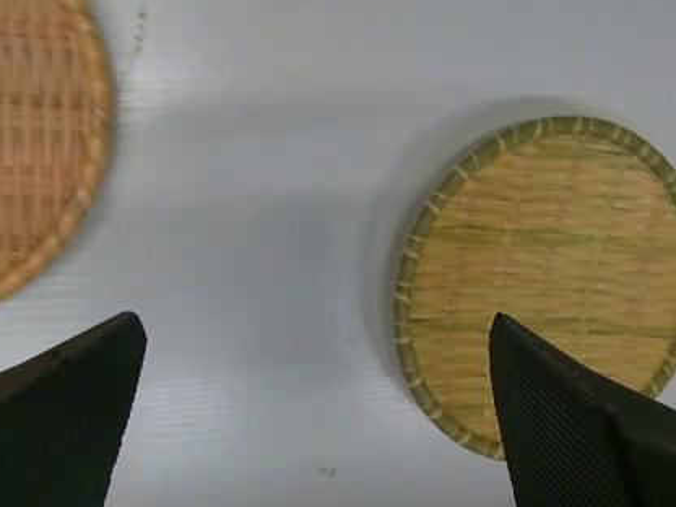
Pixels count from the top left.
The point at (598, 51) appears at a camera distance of 322 millimetres.
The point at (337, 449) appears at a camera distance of 322 millimetres.
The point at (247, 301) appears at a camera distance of 296 millimetres.
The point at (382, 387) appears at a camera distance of 323 millimetres.
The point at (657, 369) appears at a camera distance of 347 millimetres.
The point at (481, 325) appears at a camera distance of 320 millimetres.
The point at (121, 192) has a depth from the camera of 272 millimetres.
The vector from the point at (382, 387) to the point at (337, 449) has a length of 39 millimetres.
